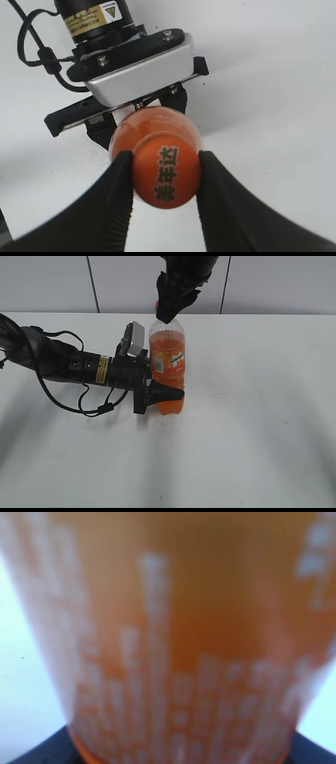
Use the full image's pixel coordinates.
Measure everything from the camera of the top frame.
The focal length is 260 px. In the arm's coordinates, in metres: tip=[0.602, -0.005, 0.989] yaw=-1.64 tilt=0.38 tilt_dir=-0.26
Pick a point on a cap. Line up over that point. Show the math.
Cap: at (167, 177)
Spot straight below the gripper: (166, 170)
Offset right in the picture ≈ -0.001 m
Offset up in the picture ≈ 0.003 m
Picture right, in the arm's axes = (cos(yaw), sin(yaw)) = (cos(-1.64), sin(-1.64)) = (-0.069, -0.998)
Picture up, in the arm's axes = (-sin(yaw), cos(yaw)) = (0.998, -0.069)
Move = offset right × picture right + offset up × picture up = -0.001 × (-0.069, -0.998) + 0.003 × (0.998, -0.069) = (0.003, 0.001) m
Goal = tip + move = (0.602, -0.005) + (0.003, 0.001) = (0.605, -0.004) m
Distance to move = √(0.003² + 0.001²) = 0.003 m
Already lined up (within 0.02 m)? 0.003 < 0.02, so yes
